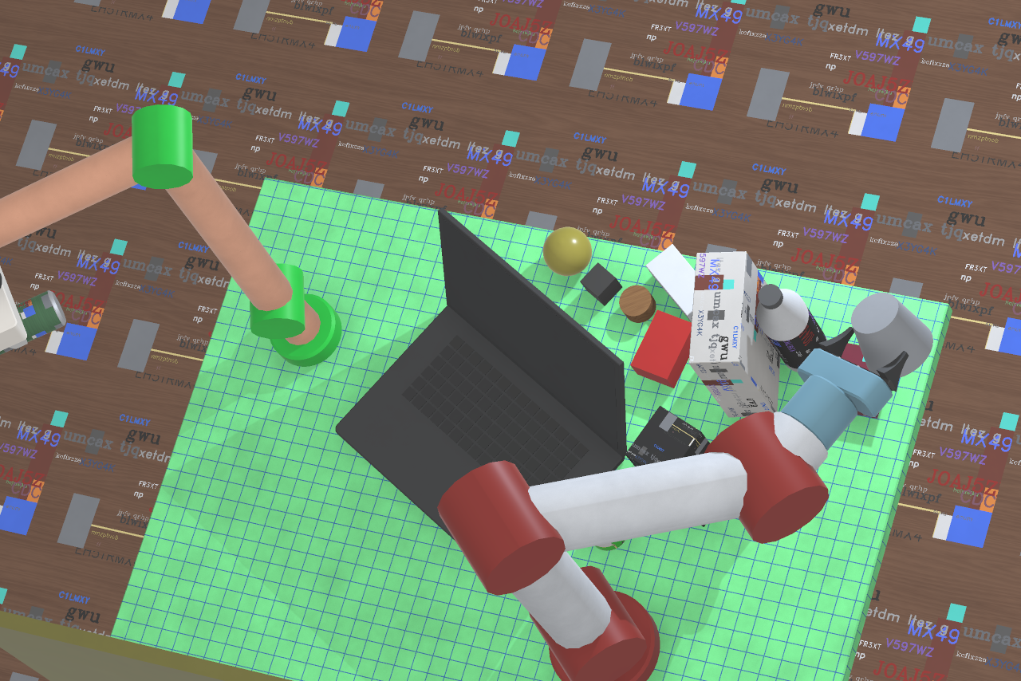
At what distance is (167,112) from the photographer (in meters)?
4.706

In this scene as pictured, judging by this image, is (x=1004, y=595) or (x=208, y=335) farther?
(x=208, y=335)

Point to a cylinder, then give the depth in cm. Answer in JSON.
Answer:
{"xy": [637, 304], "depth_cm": 515.2}

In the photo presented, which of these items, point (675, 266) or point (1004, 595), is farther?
point (1004, 595)

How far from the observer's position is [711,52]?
6.167 meters

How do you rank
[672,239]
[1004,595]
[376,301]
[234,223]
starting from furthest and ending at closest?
[672,239] > [1004,595] > [376,301] > [234,223]

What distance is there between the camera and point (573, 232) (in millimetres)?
5182

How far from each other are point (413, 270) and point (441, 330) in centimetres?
10.9

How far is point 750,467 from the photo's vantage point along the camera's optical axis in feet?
15.105

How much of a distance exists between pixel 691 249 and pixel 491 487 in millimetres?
1580

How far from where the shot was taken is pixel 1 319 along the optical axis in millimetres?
5074

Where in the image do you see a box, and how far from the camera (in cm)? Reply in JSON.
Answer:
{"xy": [732, 335], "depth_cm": 489.0}

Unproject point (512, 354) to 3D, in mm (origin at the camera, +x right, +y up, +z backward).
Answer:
(3, -19, -5176)

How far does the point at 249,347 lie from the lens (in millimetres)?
5334

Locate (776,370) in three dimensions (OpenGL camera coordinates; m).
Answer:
(0.352, -0.040, -5.067)

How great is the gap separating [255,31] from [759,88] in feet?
2.926

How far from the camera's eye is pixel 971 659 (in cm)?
568.3

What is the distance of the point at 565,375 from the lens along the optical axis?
16.651 ft

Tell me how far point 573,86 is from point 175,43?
28.41 inches
